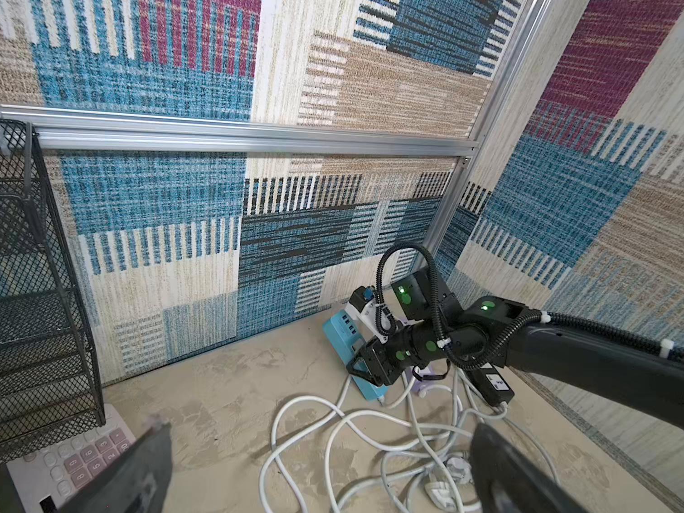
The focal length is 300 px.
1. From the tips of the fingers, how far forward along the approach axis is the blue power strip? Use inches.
14.5 in
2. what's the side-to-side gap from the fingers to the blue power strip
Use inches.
right 1.3 in
